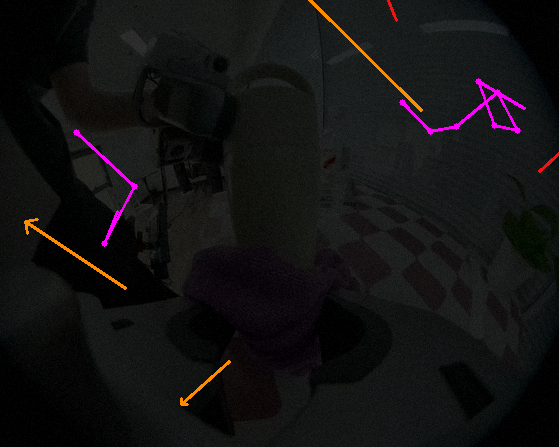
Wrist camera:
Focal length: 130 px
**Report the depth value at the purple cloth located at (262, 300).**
66 mm

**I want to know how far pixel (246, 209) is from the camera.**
66 mm

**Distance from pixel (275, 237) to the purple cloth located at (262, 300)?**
36 mm

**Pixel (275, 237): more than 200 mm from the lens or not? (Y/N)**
N

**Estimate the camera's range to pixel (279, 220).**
77 mm

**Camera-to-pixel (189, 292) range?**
71 mm

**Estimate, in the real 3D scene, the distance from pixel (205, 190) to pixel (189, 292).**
3463 mm

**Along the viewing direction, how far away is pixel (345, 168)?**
229 mm

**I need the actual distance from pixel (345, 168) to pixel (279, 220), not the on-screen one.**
223 mm

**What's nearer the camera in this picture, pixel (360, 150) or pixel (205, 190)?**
pixel (360, 150)

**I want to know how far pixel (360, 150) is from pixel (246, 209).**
645 mm

